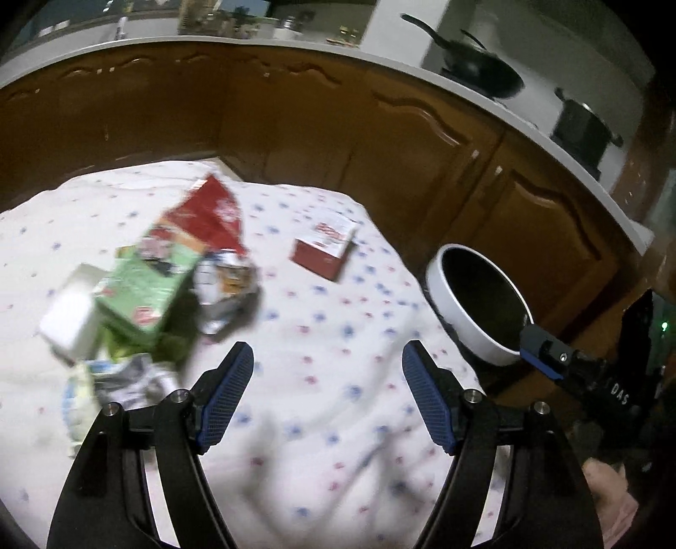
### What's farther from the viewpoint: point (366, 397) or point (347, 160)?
point (347, 160)

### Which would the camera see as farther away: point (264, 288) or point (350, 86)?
point (350, 86)

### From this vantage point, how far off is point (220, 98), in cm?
112.8

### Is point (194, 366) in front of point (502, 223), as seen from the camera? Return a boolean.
true

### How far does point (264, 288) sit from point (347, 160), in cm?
70.1

